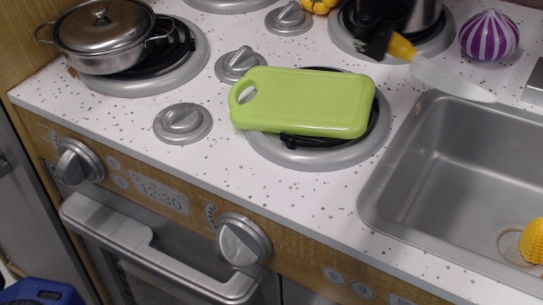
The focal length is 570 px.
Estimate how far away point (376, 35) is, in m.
0.462
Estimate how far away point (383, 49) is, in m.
0.475
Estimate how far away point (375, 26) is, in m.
0.455
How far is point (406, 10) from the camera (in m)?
0.492
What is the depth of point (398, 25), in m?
0.510
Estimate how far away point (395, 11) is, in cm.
49.9
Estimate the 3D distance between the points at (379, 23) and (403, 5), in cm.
5.0
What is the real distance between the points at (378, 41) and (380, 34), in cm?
0.9
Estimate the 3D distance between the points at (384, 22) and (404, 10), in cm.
4.9
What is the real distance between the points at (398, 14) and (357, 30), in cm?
5.4
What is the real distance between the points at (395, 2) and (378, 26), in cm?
2.3
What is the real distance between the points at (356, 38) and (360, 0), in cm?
3.0
